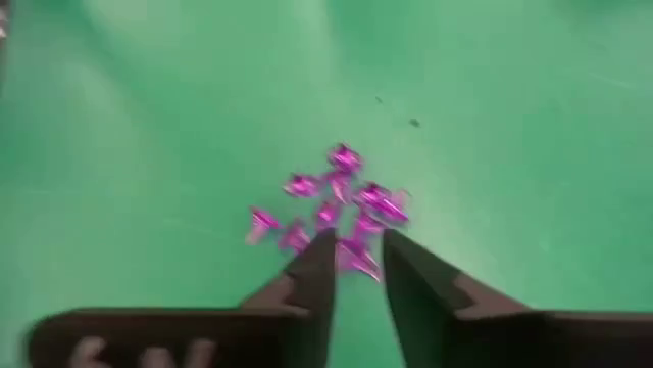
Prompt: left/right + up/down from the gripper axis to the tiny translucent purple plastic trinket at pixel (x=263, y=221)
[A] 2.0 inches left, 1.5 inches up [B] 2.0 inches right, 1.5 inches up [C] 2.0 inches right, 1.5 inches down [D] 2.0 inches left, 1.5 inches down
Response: [D]

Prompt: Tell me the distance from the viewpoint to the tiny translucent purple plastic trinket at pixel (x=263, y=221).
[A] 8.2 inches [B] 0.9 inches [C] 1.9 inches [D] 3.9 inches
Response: [A]

